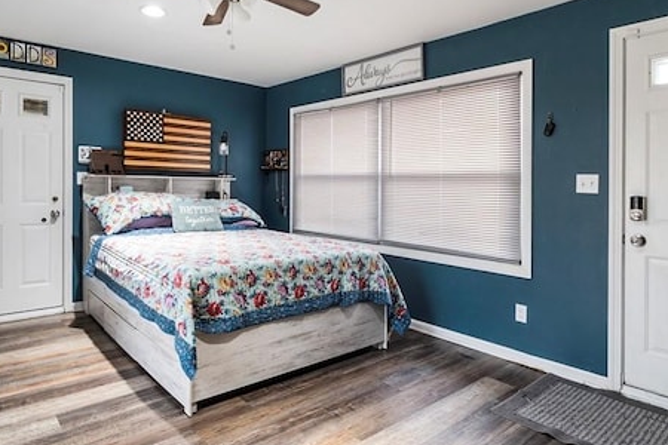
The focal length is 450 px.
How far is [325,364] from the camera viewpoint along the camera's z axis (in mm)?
3070

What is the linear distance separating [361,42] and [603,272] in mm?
2421

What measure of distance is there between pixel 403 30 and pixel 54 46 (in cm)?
300

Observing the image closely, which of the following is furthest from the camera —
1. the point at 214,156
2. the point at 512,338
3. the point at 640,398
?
the point at 214,156

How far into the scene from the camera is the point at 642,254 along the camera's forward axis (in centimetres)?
272

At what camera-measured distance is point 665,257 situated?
264cm

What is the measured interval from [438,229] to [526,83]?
126 centimetres

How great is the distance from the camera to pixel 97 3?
9.15 ft

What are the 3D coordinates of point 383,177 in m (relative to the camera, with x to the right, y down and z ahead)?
(0.44, -0.42, 4.10)

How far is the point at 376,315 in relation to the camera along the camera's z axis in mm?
3261

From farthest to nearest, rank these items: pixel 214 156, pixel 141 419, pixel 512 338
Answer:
pixel 214 156
pixel 512 338
pixel 141 419

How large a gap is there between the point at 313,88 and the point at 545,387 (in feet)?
11.2

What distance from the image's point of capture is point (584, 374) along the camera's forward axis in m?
2.94

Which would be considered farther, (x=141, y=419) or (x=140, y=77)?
(x=140, y=77)

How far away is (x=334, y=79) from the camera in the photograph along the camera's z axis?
4.48m

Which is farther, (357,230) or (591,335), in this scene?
(357,230)

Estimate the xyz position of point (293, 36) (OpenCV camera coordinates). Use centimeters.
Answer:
(-33, -150, 350)

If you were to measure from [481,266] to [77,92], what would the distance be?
3.77 metres

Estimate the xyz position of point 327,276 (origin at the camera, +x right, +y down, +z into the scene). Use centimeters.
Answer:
(-5, 34, 288)

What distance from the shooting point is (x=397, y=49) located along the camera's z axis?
3.84 metres

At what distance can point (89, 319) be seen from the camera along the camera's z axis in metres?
3.80

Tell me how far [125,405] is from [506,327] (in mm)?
2535

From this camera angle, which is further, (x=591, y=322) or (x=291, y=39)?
(x=291, y=39)
